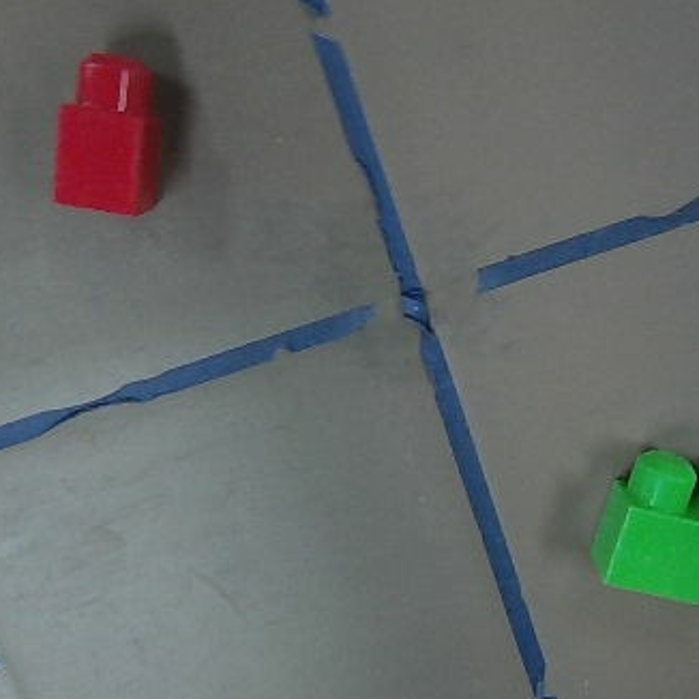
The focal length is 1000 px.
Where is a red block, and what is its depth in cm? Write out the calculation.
Pixel: (108, 129)
Endpoints: (105, 212), (114, 55)
Size in the image = sqrt((114 - 105)^2 + (212 - 55)^2) = 157 px
Real size ≈ 5.7 cm
Depth = focal length * real size / size in the image = 1000 * 5.7 / 157 = 36.3 cm
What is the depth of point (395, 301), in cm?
42.1
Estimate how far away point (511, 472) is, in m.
0.446
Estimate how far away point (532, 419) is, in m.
0.439
